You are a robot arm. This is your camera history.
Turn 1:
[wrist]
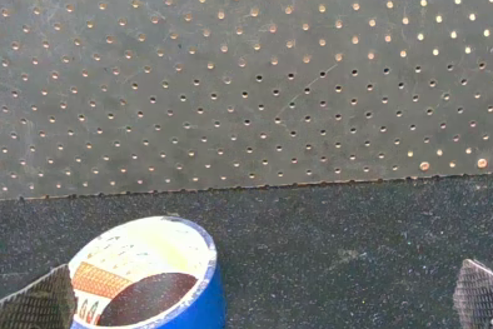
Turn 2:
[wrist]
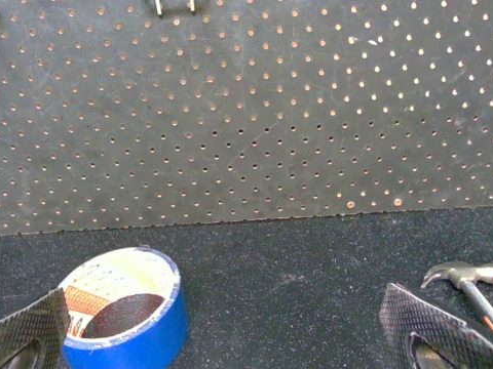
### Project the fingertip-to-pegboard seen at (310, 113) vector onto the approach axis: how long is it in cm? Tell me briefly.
Approx. 24.6 cm.

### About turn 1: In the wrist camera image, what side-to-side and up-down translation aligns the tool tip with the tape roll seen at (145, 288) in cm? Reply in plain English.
Needs 8.4 cm to the left and 14.6 cm down to point at the tape roll seen at (145, 288).

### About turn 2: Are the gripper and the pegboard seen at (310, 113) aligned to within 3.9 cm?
No.

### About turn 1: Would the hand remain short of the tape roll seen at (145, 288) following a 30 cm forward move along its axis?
No.

